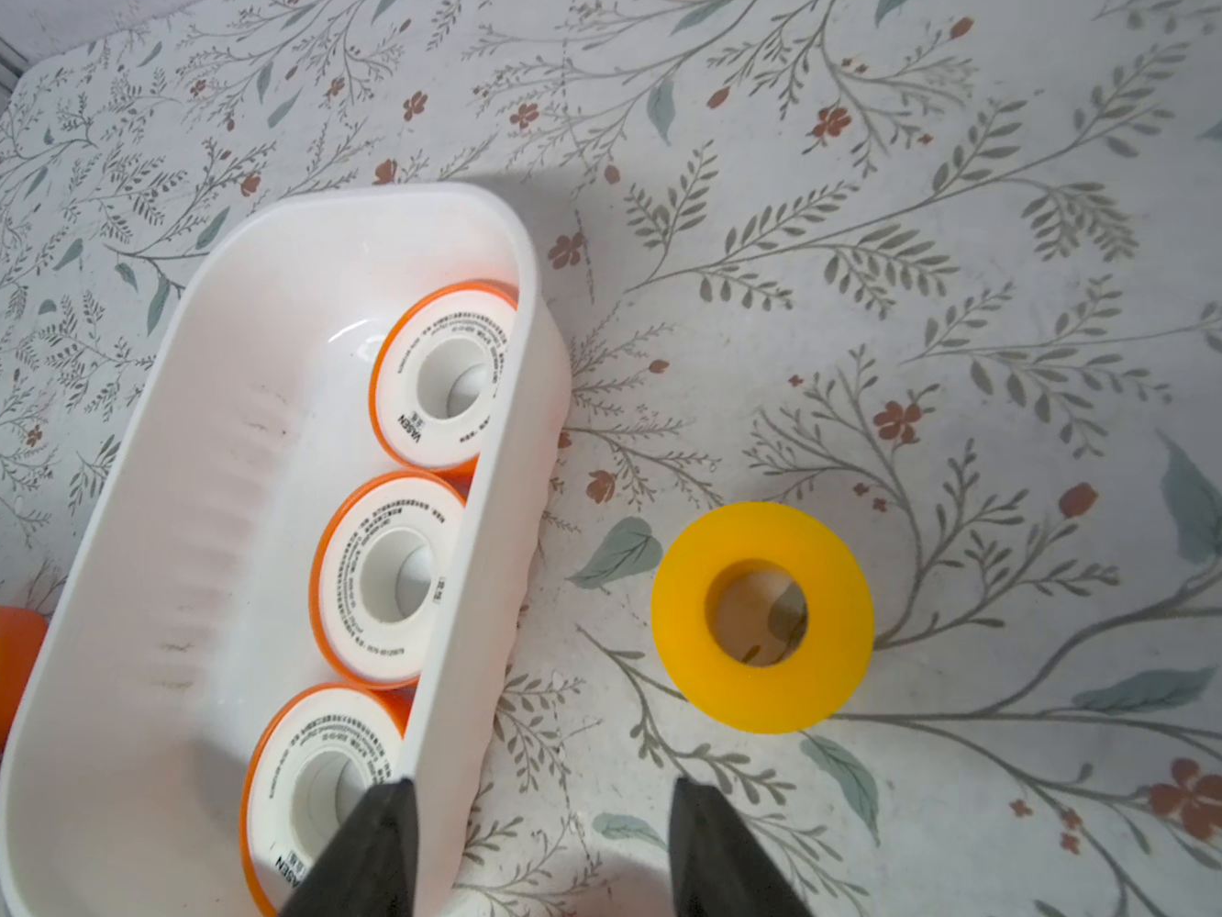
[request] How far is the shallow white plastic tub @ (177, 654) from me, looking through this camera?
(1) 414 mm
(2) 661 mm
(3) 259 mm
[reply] 3
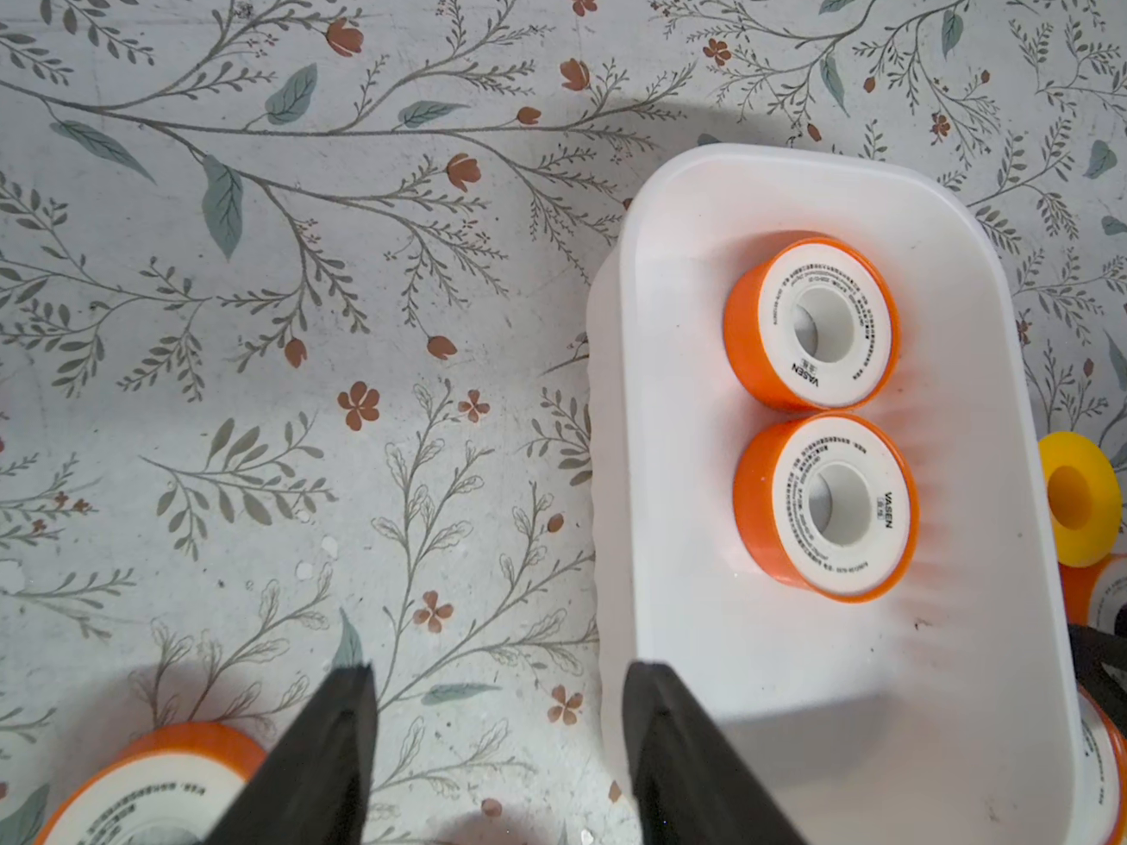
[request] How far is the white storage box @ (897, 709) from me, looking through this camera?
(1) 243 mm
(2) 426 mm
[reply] 1
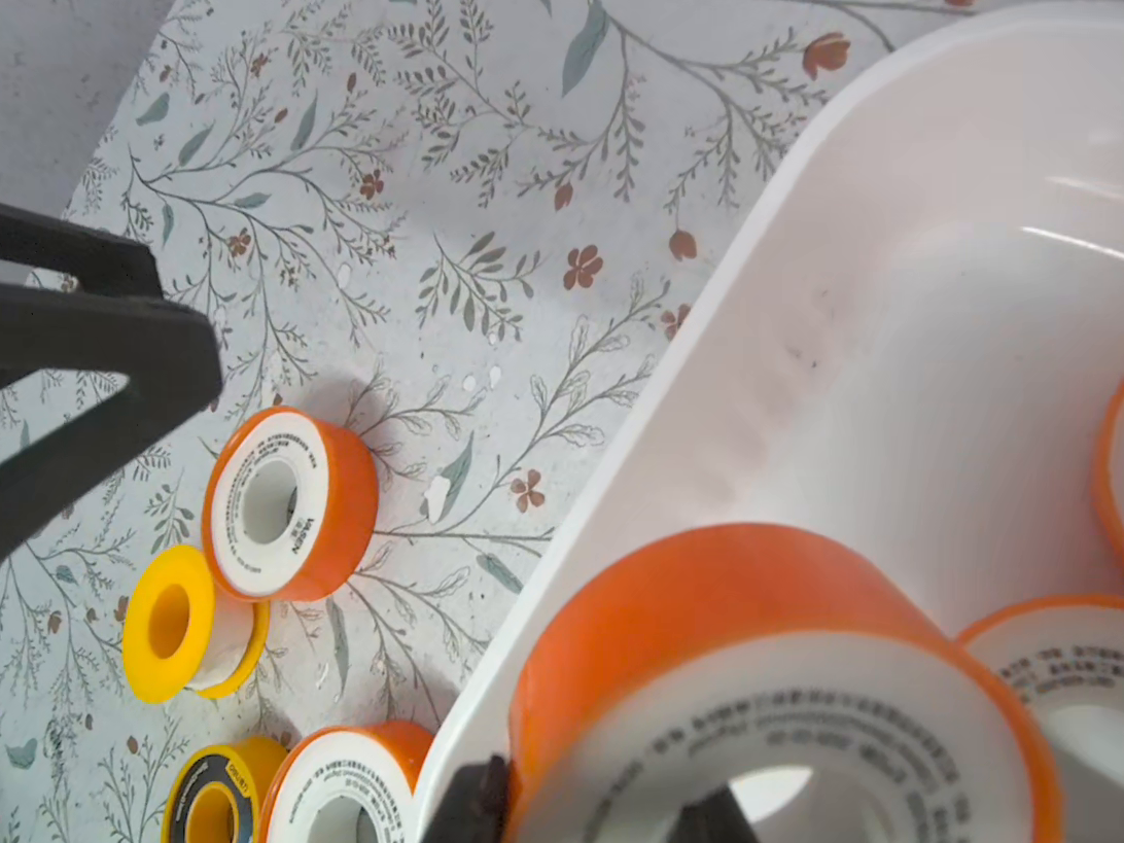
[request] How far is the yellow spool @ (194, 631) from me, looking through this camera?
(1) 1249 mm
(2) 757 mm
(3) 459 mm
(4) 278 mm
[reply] 4
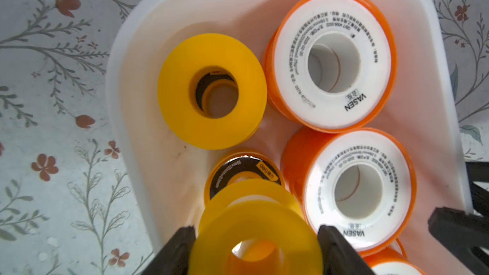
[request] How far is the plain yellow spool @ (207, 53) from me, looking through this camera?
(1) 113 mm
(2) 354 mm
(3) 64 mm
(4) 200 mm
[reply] 1
